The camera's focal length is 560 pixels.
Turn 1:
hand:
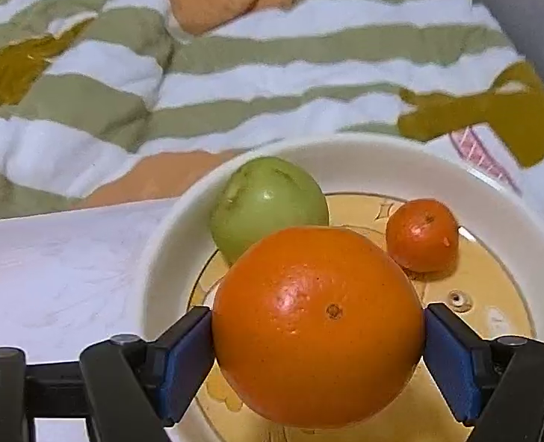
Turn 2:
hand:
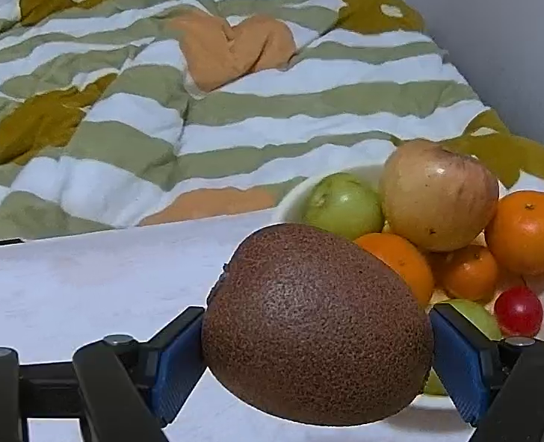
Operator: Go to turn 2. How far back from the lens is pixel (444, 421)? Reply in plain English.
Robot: About 0.293 m.
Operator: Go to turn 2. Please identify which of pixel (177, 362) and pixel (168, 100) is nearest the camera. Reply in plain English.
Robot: Pixel (177, 362) is closer to the camera.
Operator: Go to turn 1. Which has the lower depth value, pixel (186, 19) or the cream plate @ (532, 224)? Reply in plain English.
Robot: The cream plate @ (532, 224) is nearer.
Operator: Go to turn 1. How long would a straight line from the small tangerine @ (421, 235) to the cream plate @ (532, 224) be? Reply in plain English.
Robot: Somewhere around 0.059 m.
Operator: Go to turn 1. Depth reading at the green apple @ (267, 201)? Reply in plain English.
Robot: About 0.238 m.
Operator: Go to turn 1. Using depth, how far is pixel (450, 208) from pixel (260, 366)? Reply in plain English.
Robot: 0.183 m or so.
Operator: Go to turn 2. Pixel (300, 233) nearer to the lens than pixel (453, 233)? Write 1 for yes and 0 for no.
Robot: 1
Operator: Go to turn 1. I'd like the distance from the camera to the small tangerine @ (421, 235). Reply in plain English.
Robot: 0.252 m or so.
